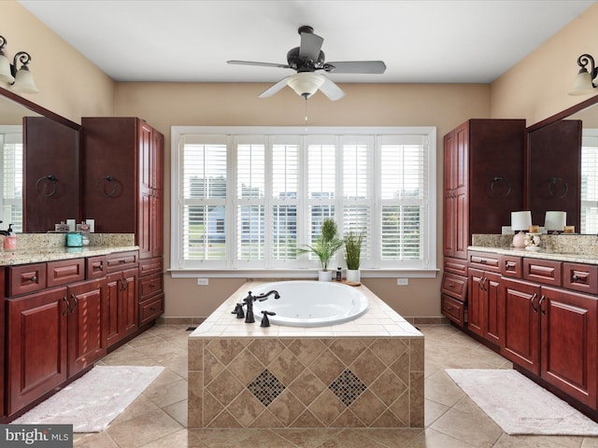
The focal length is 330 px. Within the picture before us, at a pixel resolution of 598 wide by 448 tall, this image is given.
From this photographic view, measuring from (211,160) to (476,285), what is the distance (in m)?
3.26

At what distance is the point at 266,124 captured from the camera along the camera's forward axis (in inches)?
159

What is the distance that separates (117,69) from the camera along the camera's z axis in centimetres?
375

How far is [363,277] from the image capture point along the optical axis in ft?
13.2

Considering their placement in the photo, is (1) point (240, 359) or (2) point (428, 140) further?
(2) point (428, 140)

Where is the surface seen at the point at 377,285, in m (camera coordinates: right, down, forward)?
(0.96, 0.75, 4.02)

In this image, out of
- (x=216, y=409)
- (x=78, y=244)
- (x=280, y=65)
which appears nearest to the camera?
(x=216, y=409)

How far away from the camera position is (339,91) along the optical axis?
287 centimetres

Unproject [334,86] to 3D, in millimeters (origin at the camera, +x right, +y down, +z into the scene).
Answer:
(293, -1153, 2758)

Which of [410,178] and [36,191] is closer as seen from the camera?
[36,191]

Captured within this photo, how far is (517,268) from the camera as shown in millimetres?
2711

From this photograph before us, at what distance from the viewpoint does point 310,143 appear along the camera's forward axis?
4.05 metres

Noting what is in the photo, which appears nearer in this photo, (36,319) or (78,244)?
(36,319)

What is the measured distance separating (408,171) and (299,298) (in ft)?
6.73

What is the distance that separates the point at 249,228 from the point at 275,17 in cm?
224

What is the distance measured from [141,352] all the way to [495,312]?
3.29 meters

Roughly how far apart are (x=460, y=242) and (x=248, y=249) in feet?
8.02

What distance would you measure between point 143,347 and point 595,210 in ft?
13.7

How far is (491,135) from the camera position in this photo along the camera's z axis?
3447 mm

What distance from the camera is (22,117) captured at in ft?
9.00

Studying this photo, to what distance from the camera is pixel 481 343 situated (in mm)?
3332

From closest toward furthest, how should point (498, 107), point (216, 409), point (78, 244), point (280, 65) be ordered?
point (216, 409) → point (280, 65) → point (78, 244) → point (498, 107)

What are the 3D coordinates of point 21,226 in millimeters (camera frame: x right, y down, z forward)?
(-2260, 19, 2689)
